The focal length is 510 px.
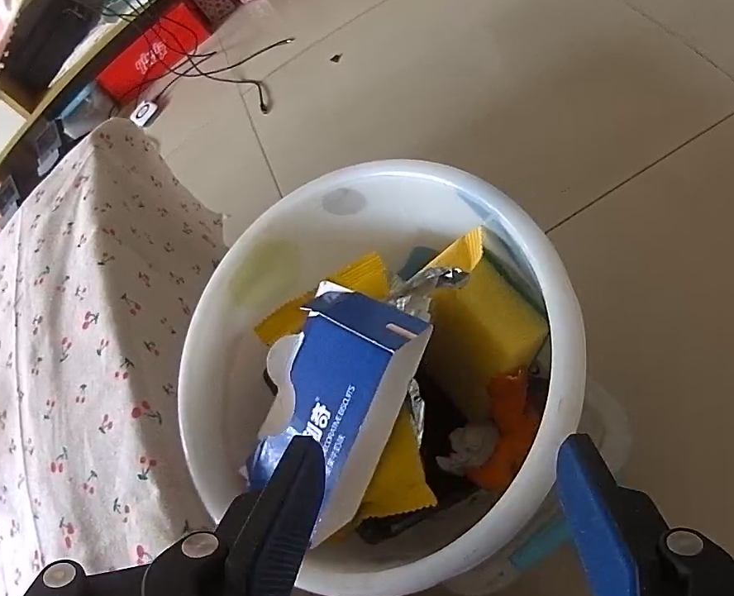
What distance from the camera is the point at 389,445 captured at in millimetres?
206

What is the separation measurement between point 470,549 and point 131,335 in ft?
0.72

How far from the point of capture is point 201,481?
216mm

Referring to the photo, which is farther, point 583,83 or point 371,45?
point 371,45

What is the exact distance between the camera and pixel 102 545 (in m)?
0.22

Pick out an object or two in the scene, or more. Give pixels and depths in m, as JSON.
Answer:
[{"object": "tiled floor", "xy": [729, 83], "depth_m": 0.492}, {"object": "white basin", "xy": [564, 364], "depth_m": 0.162}]

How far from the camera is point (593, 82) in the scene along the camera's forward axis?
0.58 meters

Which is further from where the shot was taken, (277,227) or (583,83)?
(583,83)

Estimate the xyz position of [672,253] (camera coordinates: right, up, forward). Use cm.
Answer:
(31.1, 4.9, 45.4)

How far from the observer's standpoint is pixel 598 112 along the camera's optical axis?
0.56 meters

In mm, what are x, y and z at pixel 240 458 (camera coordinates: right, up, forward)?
(-64, -78, 238)

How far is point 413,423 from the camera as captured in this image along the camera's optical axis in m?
0.21

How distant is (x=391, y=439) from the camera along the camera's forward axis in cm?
20.6

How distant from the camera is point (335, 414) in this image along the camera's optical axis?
198 millimetres

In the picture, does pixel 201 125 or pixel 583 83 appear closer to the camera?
pixel 583 83

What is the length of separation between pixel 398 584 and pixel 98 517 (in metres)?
0.17

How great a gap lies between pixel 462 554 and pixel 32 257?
0.38 meters

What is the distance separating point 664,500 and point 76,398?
0.47 m
